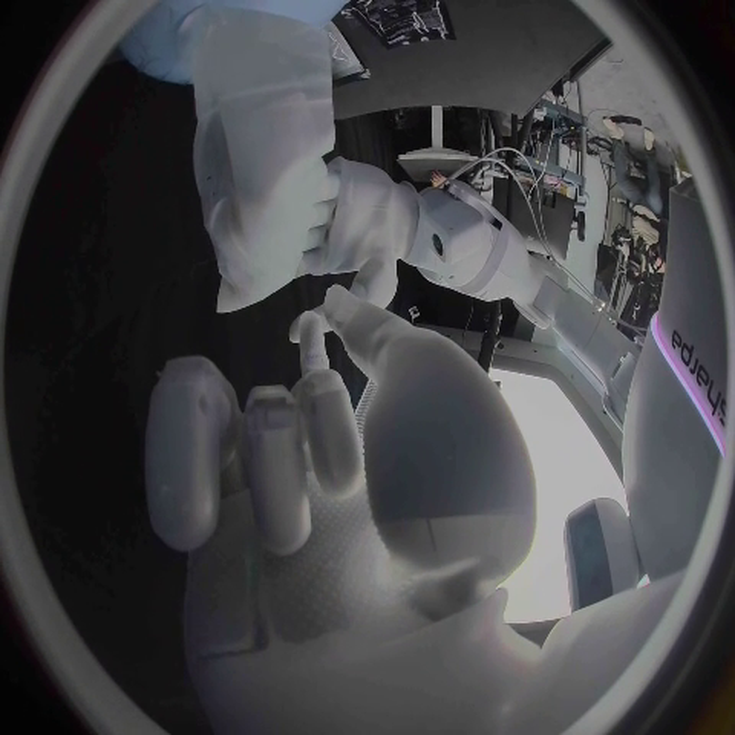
Find the distance between the spot at pixel column 244, row 391 and the camera.
A. 667 millimetres
B. 349 millimetres
Answer:
A.
Distance of the spot at pixel column 193, row 320 from the lens?
A. 478 millimetres
B. 702 millimetres
C. 325 millimetres
Answer:
A.
Is it the spot at pixel column 418, row 161 or the spot at pixel column 193, row 294 that's farther from the camera?
A. the spot at pixel column 418, row 161
B. the spot at pixel column 193, row 294
Answer:
A.
Where along the depth axis is the spot at pixel column 199, row 293, counting from the camera?
A. 484 millimetres
B. 246 millimetres
C. 125 millimetres
D. 952 millimetres
Answer:
A.
How far off is the spot at pixel column 198, row 274 from whoever took this picture?
A. 470 millimetres
B. 917 millimetres
Answer:
A.
Estimate how far from the lens the spot at pixel column 201, row 271 is.
A. 478 millimetres
B. 1043 millimetres
C. 219 millimetres
Answer:
A.
Find the real distance, not the image one, between the spot at pixel column 199, row 293 and the spot at pixel column 193, row 294.
A. 31 millimetres
B. 21 millimetres
Answer:
B.
How far apart, point to point, are the spot at pixel column 198, row 274 and the spot at pixel column 418, row 161?
A. 1484 millimetres
B. 3716 millimetres
C. 5882 millimetres
D. 2348 millimetres
Answer:
A.
